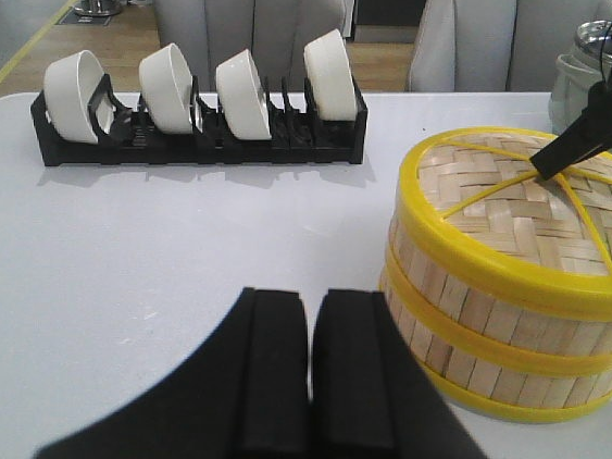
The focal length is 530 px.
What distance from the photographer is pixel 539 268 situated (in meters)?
0.338

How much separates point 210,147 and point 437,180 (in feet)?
1.156

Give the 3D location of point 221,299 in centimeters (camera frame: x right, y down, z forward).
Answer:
(-7.9, 6.5, 50.0)

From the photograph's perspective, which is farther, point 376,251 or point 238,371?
point 376,251

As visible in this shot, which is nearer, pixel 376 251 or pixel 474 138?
pixel 474 138

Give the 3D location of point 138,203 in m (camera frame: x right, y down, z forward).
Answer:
(-0.191, -0.029, 0.613)

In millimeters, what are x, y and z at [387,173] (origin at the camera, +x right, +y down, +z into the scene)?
(107, -73, 693)

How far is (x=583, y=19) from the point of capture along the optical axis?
102.2 centimetres

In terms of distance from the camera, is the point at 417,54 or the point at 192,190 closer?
the point at 192,190

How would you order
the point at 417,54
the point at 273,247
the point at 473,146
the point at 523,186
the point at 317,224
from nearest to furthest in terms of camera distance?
the point at 523,186 → the point at 473,146 → the point at 273,247 → the point at 317,224 → the point at 417,54

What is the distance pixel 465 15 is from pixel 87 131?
2.417ft

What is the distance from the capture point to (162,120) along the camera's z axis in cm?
65.9

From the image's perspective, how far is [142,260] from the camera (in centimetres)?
53.8

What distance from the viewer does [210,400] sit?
0.077 metres

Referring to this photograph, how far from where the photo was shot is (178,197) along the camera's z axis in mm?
628

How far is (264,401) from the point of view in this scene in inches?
3.14

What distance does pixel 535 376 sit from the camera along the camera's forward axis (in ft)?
1.261

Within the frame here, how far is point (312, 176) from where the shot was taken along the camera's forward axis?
2.221ft

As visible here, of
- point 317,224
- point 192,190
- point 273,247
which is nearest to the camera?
point 273,247

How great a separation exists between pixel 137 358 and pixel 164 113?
1.072ft

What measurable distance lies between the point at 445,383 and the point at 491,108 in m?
0.585

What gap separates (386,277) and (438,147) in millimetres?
122

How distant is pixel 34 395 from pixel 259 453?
15.92 inches
